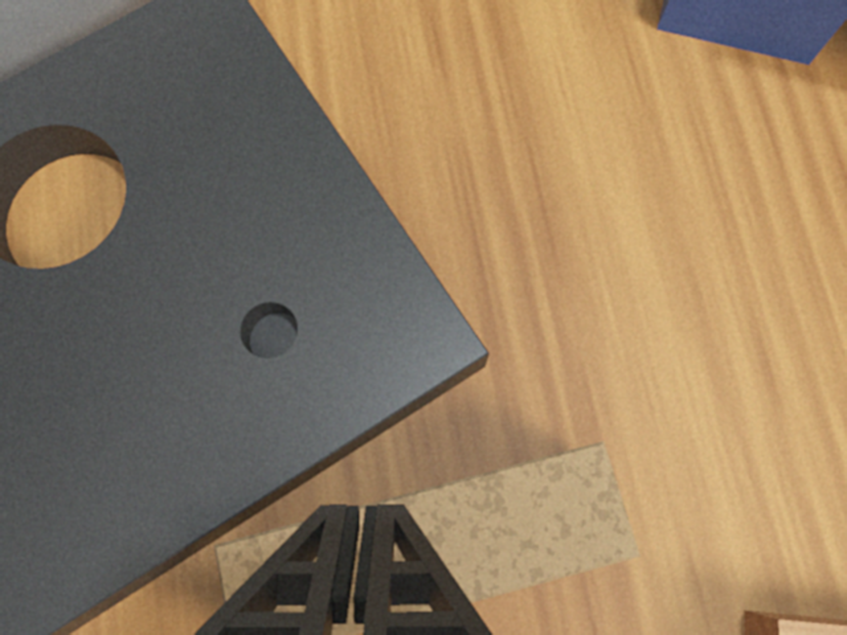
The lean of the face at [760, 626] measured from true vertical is 0 degrees.
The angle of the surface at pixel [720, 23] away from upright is 0 degrees.
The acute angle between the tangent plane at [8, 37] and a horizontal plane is 90 degrees.
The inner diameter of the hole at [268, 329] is 1.6cm.
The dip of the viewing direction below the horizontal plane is 75 degrees.
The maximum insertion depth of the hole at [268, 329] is 1.2cm.
